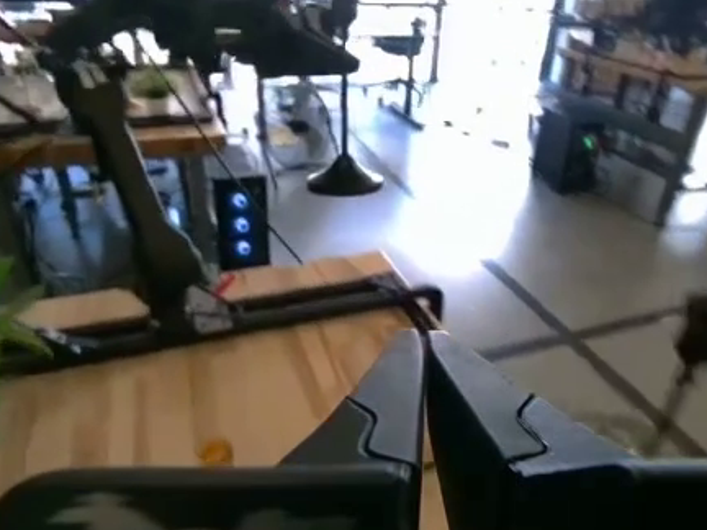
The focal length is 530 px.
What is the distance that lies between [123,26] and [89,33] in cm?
6.1

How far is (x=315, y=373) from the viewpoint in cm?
75.7

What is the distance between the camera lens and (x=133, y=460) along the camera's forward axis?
2.048 ft

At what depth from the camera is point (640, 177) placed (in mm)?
3320

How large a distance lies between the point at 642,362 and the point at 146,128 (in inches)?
79.46

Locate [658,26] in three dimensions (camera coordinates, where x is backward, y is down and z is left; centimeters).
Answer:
(-331.7, -155.0, -198.9)

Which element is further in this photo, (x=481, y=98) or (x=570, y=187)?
(x=481, y=98)

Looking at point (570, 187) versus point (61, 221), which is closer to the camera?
point (61, 221)

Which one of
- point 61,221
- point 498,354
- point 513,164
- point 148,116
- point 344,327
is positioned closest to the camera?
point 344,327

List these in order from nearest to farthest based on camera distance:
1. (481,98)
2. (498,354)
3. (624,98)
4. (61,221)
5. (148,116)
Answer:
(148,116), (498,354), (61,221), (624,98), (481,98)

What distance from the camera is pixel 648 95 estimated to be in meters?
3.177

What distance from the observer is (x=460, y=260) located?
106.97 inches

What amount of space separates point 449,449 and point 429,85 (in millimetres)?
5397

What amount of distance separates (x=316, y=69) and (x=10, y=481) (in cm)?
55.2

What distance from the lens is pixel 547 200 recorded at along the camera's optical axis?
3414 mm

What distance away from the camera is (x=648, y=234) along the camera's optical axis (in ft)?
9.805

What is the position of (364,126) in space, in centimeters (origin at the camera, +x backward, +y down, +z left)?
(-474.3, -123.6, -10.4)

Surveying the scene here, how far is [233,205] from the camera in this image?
243.3 centimetres

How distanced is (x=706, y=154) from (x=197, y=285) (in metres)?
3.556

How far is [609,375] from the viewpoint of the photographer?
1.969m

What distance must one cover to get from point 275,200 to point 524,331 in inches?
70.42

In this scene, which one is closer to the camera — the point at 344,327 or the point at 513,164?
the point at 344,327

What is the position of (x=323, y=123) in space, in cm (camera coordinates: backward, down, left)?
(-374.2, -99.5, 20.5)
